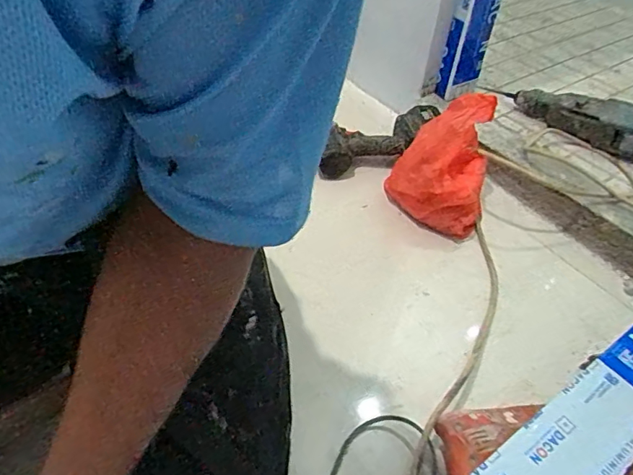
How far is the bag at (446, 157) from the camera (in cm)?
80.1
